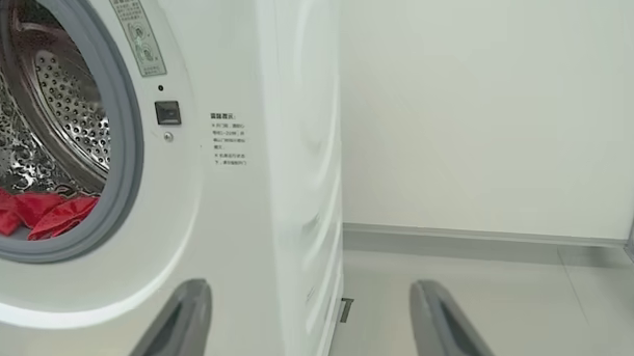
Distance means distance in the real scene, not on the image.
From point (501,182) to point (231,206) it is 0.738 m.
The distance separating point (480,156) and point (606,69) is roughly 0.249 m.
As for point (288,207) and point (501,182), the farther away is point (501,182).
